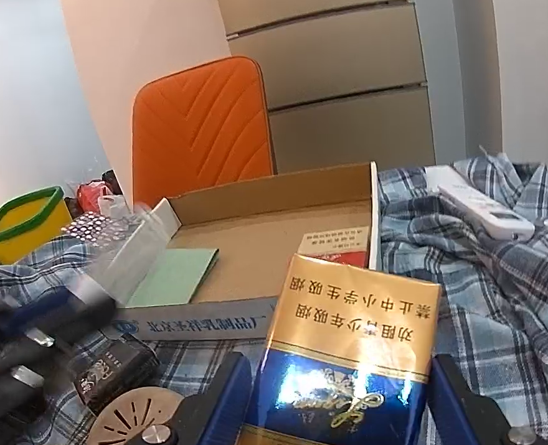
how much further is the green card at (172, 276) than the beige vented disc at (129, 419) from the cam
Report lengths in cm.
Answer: about 14.4 cm
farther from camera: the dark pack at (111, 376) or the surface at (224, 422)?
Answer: the dark pack at (111, 376)
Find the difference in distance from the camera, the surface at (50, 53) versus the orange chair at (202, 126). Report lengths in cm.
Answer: about 202.7 cm
